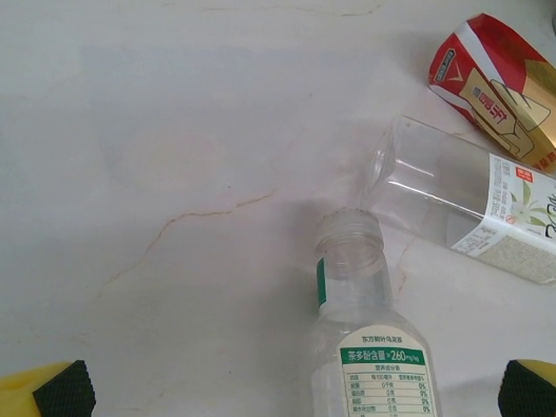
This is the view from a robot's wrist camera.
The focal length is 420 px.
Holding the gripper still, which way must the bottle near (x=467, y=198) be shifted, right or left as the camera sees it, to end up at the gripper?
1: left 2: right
1
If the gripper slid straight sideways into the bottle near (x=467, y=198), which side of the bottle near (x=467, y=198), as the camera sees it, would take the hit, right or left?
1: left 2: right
1
